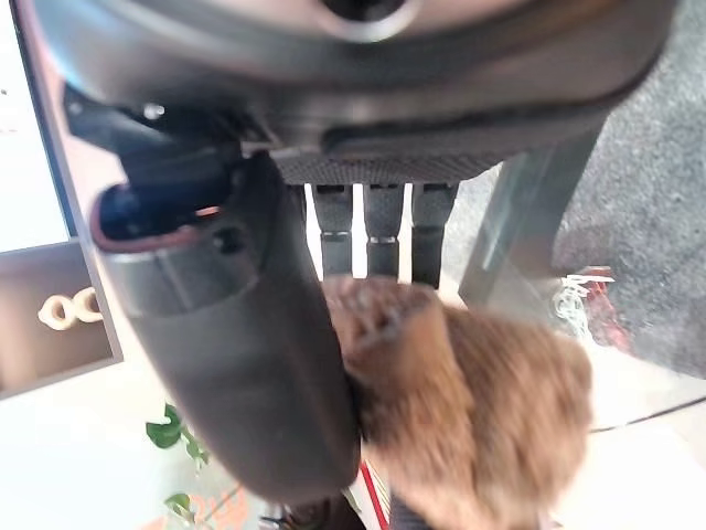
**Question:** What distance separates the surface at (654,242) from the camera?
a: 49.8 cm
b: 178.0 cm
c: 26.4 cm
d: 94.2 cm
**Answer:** a

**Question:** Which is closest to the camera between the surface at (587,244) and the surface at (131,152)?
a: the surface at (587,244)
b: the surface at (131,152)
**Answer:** b

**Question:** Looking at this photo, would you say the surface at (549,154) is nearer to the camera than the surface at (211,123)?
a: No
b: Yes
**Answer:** a

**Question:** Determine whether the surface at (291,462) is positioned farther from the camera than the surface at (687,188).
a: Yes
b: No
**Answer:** b

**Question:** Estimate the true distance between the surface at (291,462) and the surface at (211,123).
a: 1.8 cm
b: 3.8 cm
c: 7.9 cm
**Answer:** c

